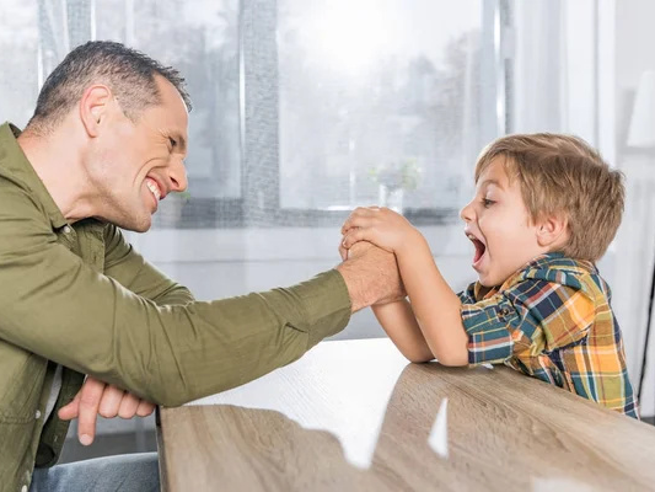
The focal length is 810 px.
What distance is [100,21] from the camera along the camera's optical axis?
10.2ft

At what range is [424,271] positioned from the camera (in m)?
1.34

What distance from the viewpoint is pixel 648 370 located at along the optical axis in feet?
12.4

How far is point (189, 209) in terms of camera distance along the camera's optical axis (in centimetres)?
323

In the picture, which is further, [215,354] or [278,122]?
[278,122]

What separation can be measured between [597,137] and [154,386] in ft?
9.58

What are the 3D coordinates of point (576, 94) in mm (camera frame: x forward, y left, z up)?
(3507, -1087, 661)

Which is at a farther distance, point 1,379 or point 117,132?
point 117,132

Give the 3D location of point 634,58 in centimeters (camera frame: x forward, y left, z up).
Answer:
(363, -139, 85)

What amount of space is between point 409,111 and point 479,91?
341mm

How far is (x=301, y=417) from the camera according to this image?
100 centimetres

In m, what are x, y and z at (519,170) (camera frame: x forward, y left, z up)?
(1.51, -0.36, 0.14)

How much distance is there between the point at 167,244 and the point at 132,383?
2.20 m

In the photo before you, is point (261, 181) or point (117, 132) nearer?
point (117, 132)

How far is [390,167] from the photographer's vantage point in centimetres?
344

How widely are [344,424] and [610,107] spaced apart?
9.60ft

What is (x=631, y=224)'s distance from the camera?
3.66 m

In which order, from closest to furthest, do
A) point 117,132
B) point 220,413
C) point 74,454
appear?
point 220,413 < point 117,132 < point 74,454

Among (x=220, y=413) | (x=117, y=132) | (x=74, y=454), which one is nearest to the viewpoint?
(x=220, y=413)

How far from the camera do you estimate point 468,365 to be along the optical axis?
4.31 ft

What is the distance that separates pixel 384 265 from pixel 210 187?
202 cm

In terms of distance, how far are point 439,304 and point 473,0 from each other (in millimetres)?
2505

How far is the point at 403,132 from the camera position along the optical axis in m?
3.44
